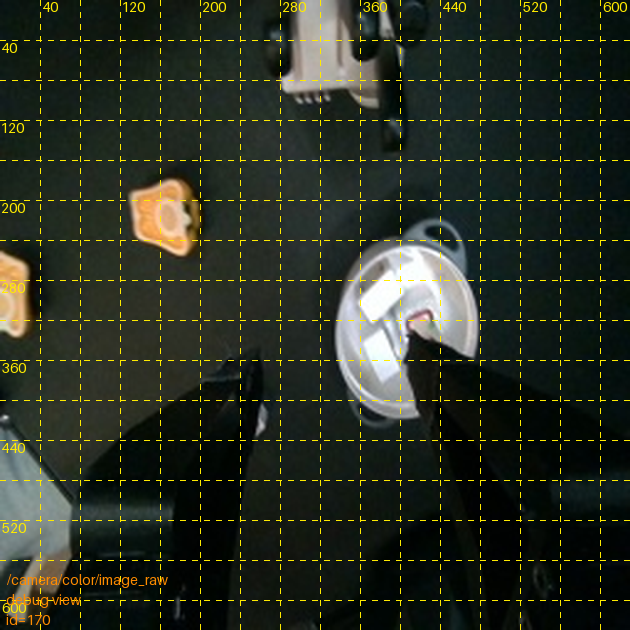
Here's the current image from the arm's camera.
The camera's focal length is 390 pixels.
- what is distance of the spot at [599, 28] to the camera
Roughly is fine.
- 31 centimeters
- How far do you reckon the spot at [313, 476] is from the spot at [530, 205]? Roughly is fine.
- 30 centimeters
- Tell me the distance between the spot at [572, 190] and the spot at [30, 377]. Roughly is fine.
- 55 centimeters
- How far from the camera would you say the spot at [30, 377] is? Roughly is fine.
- 40 centimeters
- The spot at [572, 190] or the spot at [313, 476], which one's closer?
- The spot at [572, 190]
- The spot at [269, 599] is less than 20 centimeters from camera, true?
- No
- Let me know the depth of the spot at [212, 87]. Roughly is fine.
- 33 centimeters
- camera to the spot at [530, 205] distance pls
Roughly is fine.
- 34 centimeters
